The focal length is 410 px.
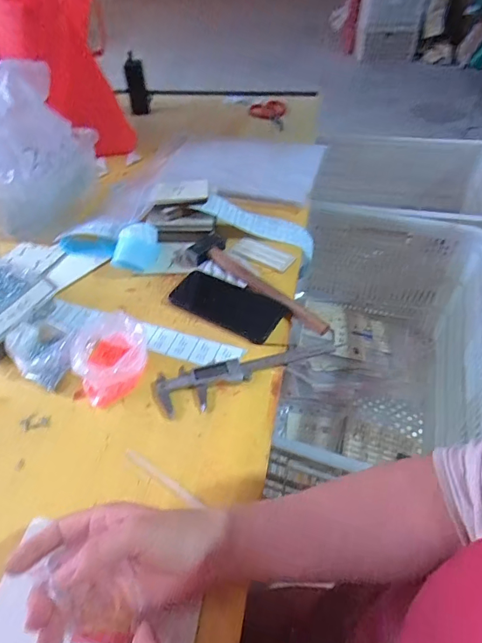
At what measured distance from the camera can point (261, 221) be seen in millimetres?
719

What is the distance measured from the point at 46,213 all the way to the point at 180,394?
456 millimetres

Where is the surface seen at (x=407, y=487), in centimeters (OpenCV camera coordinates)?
(14.1, 14.1, 35.8)

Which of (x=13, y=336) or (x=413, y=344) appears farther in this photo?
(x=413, y=344)

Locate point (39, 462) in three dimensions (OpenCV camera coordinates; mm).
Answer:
(-221, 154, 441)

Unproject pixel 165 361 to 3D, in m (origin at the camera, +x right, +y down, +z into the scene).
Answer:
(-0.100, 0.053, 0.530)

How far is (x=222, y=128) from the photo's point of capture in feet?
4.07

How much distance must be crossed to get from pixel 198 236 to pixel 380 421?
58.8 centimetres

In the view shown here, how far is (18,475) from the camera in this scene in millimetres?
431

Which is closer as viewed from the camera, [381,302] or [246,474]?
[246,474]

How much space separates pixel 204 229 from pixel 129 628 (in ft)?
1.79

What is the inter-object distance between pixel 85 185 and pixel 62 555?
2.140ft

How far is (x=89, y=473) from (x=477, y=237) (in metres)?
0.89

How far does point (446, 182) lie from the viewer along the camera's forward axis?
1325 mm

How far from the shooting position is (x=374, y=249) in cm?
103.4

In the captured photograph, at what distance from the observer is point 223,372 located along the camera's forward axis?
50.5 centimetres

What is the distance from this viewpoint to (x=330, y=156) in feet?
4.30

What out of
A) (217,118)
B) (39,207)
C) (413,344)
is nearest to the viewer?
(39,207)

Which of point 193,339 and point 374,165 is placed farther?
point 374,165

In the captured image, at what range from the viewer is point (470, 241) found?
0.91 meters

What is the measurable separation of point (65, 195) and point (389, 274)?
0.78 metres

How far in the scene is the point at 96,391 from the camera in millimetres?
476

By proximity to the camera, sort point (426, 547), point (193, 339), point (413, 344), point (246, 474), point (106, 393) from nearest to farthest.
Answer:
1. point (426, 547)
2. point (246, 474)
3. point (106, 393)
4. point (193, 339)
5. point (413, 344)
